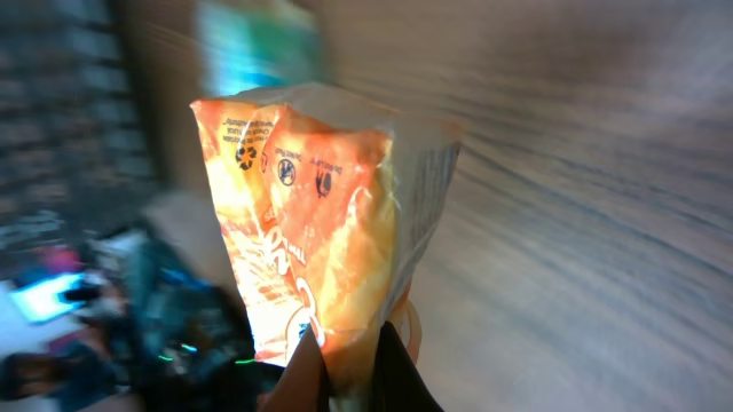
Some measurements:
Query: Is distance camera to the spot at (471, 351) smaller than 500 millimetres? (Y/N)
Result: Y
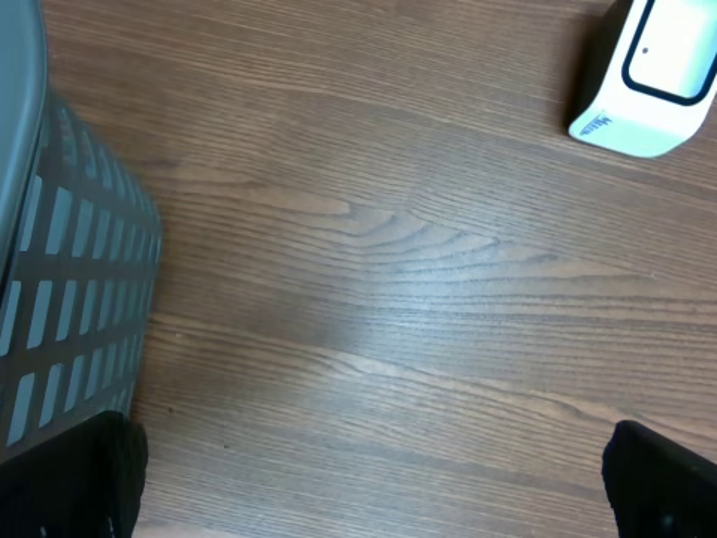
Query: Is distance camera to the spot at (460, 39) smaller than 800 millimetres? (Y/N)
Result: Y
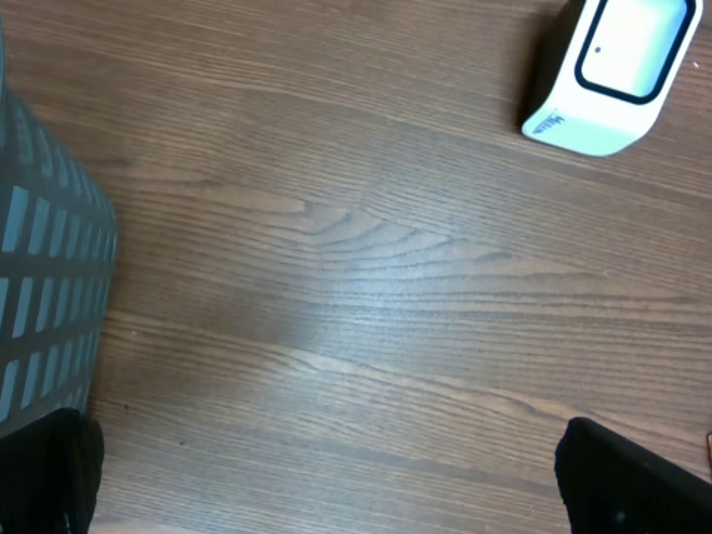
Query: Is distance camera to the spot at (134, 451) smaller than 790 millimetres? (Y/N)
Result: Y
